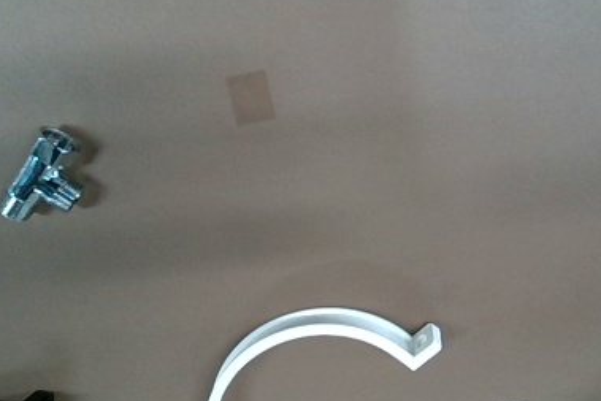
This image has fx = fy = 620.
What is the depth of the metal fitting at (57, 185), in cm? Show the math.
Physical span ≈ 3.6 cm
Edges: (22, 166), (79, 198)
Span in pixels = √((79 − 22)² + (198 − 166)²) = 65 px
Depth = focal length × physical span / span in pixels = 620 × 3.6 / 65 = 34.3 cm
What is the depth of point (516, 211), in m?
0.392
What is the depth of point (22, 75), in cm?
35.2
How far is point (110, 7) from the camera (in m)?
0.345
